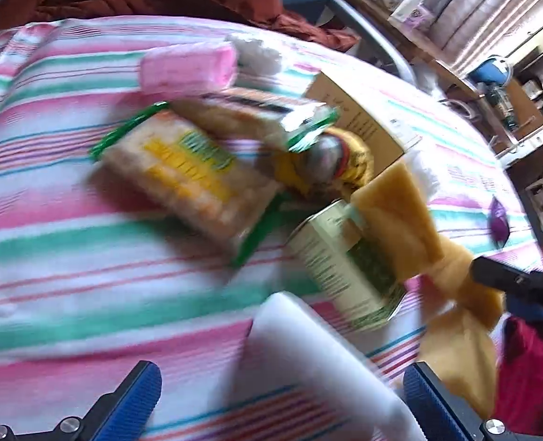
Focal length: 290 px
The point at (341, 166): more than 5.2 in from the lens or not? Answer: yes
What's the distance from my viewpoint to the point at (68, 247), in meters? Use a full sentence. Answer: Looking through the camera, the point at (68, 247) is about 0.122 m away.
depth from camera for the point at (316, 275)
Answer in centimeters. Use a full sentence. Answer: From the lens, the point at (316, 275) is about 16.5 cm away.
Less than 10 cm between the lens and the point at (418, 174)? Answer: no
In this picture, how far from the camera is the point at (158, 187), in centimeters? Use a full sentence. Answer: Measured from the camera, the point at (158, 187) is 14.4 cm away.
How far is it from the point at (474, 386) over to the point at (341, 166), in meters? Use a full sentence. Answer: The point at (474, 386) and the point at (341, 166) sit about 0.152 m from each other.
